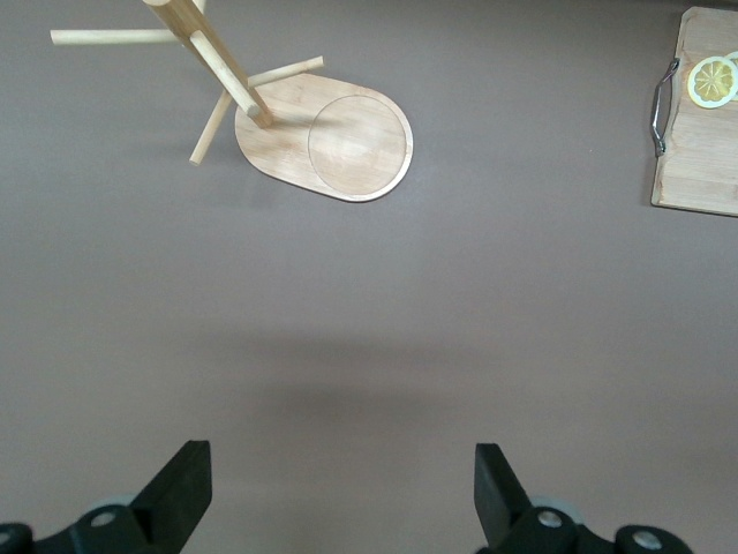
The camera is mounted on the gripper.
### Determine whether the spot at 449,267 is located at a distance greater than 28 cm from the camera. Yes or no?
Yes.

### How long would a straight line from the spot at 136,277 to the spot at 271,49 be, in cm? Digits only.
32.8

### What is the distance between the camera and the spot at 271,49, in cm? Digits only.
53.8

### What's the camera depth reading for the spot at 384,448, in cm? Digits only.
58.7

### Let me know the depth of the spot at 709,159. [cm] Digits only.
54.6

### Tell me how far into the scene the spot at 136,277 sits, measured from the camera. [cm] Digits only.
55.9

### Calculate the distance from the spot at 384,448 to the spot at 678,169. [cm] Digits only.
51.1

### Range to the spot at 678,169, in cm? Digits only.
54.7

